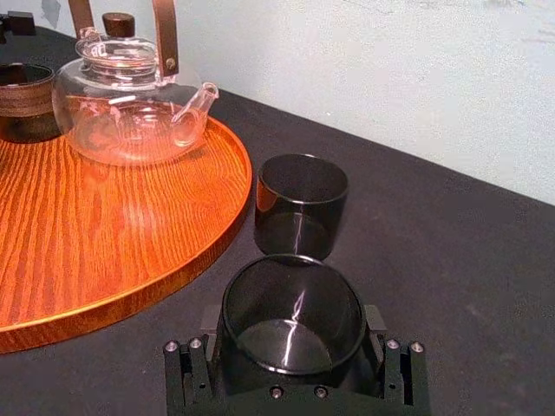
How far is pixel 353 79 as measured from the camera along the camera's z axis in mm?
430

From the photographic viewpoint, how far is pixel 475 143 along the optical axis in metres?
0.39

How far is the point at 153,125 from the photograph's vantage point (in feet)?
0.99

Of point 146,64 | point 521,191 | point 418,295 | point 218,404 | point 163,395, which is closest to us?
point 218,404

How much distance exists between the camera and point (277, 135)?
42.9 centimetres

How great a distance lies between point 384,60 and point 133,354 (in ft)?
1.29

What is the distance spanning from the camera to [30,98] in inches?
12.70

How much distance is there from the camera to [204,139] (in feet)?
1.28

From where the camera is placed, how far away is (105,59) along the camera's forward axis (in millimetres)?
292

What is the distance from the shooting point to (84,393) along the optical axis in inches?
6.81

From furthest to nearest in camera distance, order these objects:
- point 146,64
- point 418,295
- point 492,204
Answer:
1. point 492,204
2. point 146,64
3. point 418,295

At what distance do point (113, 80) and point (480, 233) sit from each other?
356mm

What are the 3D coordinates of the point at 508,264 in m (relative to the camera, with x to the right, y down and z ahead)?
(0.191, 0.043, 0.282)

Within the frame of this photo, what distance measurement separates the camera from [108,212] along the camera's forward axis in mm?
278

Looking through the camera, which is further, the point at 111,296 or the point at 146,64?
the point at 146,64

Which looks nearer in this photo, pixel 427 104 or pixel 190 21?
pixel 427 104

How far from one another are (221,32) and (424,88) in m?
0.30

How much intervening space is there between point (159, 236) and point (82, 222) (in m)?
0.06

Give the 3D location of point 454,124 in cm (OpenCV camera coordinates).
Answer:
(20.4, -10.3, 39.4)

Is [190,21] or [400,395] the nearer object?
[400,395]

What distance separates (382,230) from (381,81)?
0.691ft

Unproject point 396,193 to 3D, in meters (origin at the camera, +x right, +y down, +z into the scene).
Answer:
(0.121, -0.020, 0.351)

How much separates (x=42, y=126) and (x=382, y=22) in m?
0.38
